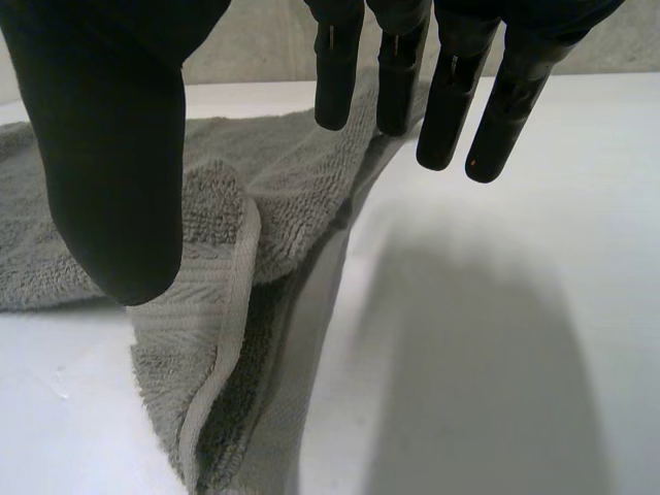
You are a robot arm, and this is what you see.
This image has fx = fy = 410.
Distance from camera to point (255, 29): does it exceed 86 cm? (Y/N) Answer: N
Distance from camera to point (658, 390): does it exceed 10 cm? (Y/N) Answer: Y
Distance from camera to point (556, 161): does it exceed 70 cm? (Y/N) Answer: N
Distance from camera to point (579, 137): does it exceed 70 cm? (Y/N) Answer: N
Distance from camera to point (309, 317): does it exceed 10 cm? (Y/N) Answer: Y
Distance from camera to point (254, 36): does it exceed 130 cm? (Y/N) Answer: N
